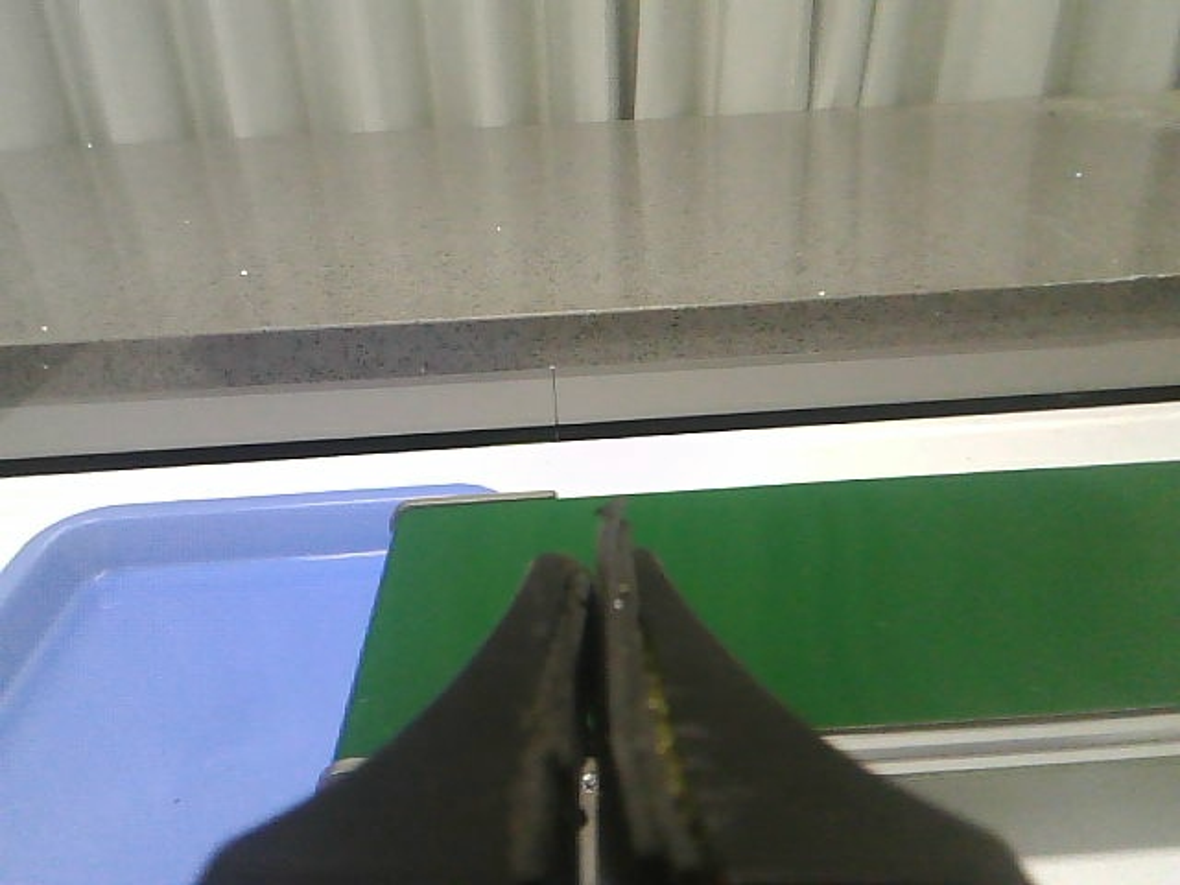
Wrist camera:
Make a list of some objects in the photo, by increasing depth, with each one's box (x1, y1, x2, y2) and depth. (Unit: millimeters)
- green rectangular board: [337, 463, 1180, 758]; 363 mm
- blue plastic tray: [0, 485, 487, 885]; 430 mm

